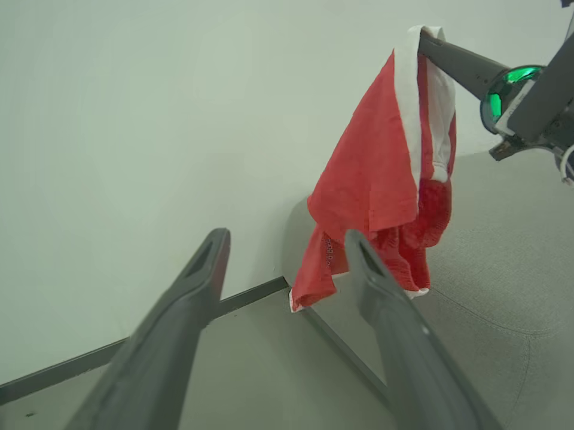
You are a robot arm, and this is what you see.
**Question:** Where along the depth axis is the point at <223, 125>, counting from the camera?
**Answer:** ~608 millimeters.

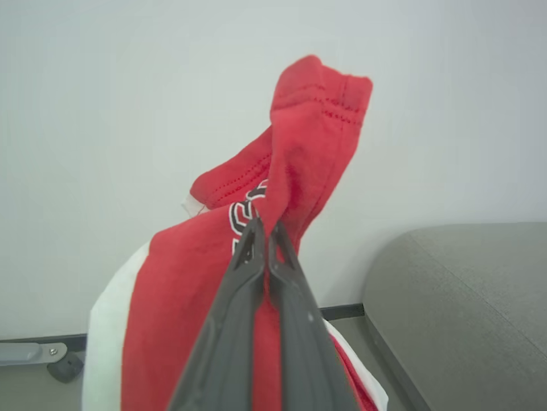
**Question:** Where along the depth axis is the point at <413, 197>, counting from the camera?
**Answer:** ~667 millimeters.

